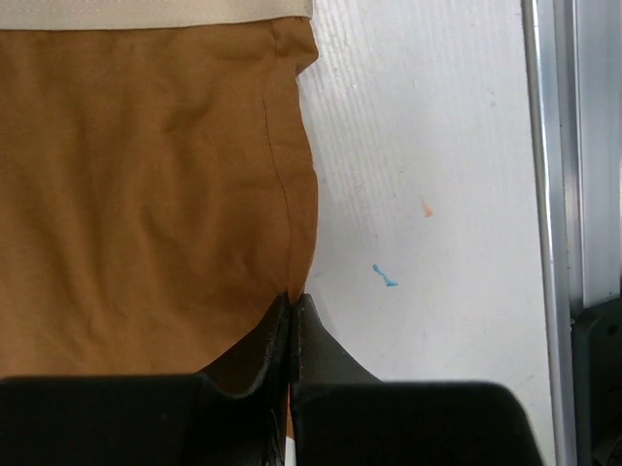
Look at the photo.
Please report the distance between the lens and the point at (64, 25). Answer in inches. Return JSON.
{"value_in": 5.0}
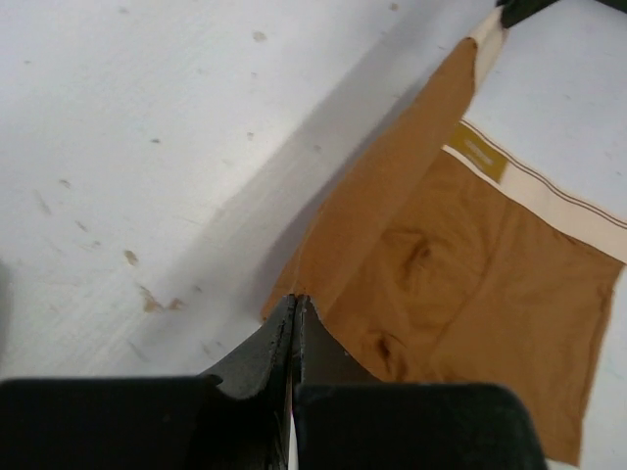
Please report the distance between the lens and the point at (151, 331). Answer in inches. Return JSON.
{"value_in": 8.7}
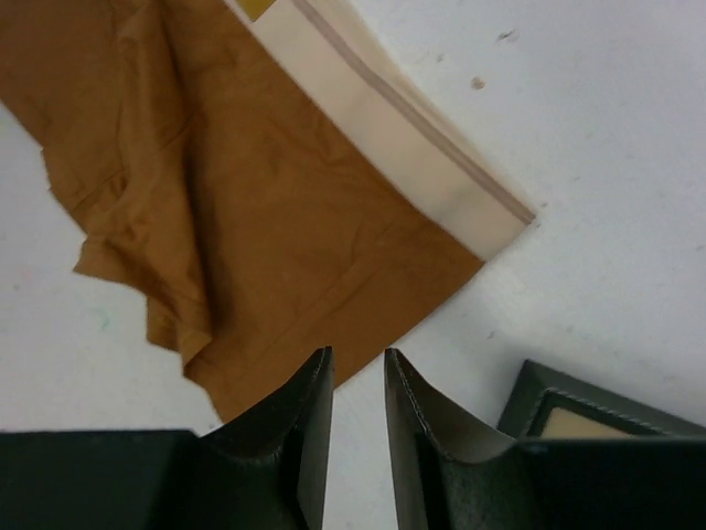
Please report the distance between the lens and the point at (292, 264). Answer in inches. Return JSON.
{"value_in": 9.7}
